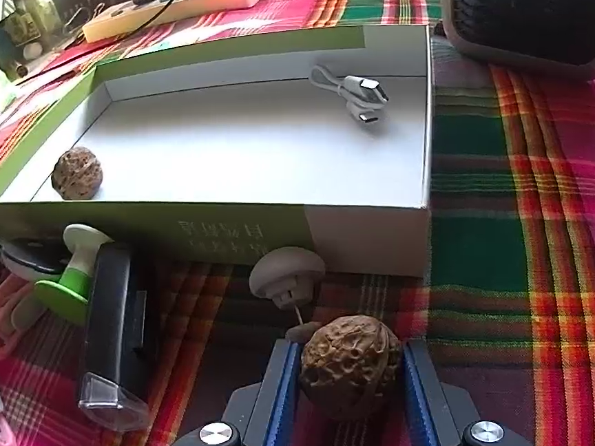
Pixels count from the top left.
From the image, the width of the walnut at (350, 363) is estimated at 2.6 centimetres.
